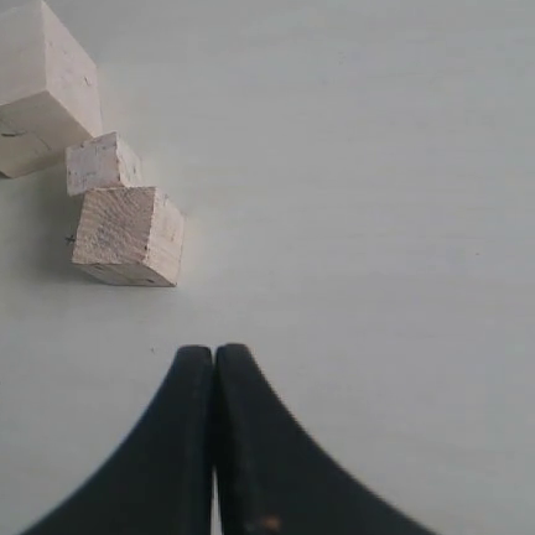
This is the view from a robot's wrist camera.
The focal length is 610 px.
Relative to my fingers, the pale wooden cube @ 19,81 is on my left.
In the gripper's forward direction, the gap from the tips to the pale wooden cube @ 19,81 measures 11.6 inches.
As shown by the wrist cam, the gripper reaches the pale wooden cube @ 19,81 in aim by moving up.
